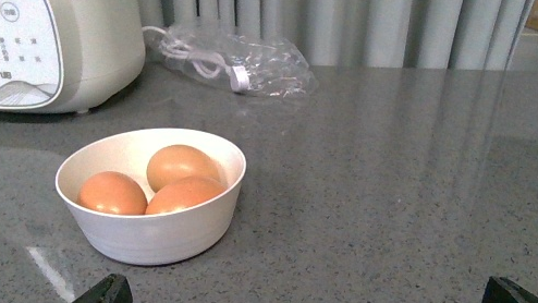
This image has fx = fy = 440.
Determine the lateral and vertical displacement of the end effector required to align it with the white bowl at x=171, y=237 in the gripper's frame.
left: 60 mm / down: 75 mm
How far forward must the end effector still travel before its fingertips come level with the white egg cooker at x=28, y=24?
about 336 mm
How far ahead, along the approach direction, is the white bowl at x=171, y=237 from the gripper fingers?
about 122 mm
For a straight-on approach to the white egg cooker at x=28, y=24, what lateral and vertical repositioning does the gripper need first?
left: 222 mm / up: 5 mm
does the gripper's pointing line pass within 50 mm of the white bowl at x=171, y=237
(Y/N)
N
